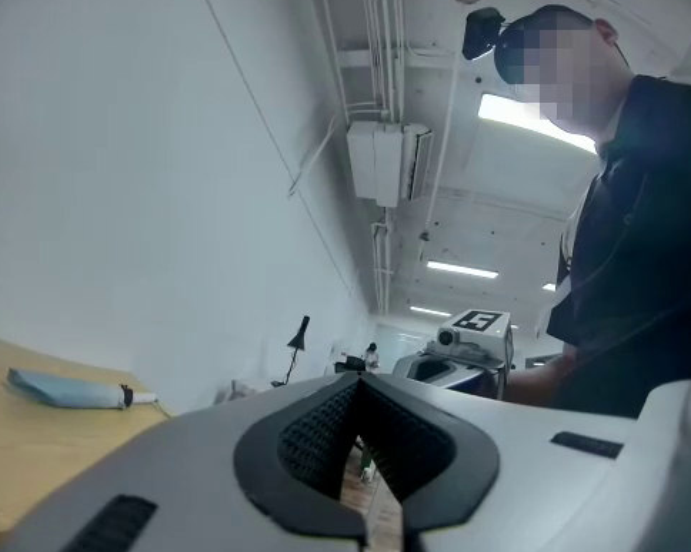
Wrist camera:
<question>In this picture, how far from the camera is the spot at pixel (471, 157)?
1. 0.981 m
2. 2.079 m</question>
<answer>2</answer>
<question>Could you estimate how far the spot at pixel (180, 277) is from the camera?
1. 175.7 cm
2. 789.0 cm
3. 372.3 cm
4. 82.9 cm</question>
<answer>4</answer>
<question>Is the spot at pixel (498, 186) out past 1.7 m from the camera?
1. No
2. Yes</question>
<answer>2</answer>
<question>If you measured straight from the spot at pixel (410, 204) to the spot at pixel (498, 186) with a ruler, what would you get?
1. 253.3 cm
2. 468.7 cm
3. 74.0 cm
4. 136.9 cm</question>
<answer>4</answer>
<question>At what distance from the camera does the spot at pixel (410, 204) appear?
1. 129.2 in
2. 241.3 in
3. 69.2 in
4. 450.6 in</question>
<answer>1</answer>
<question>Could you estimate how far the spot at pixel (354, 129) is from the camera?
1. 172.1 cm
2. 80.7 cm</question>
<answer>1</answer>
